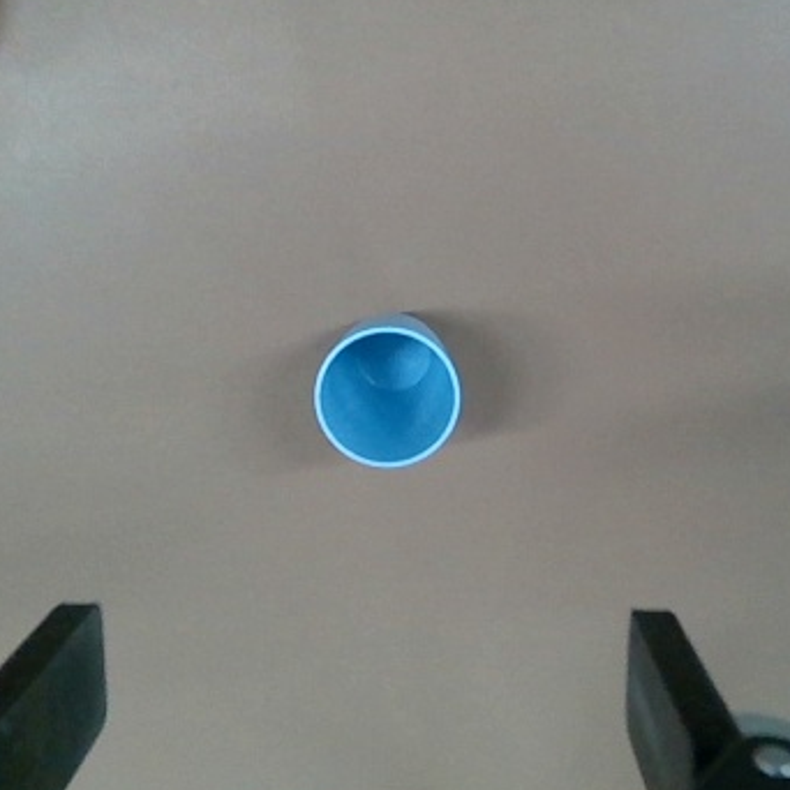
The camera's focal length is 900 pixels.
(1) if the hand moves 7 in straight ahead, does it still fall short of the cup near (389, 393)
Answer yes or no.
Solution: yes
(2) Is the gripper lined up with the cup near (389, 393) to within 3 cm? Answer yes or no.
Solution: no
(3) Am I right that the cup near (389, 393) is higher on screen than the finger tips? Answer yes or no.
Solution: yes
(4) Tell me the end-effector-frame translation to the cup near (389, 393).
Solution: left 0.5 in, down 1.8 in, forward 16.3 in
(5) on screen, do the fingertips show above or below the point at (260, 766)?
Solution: above
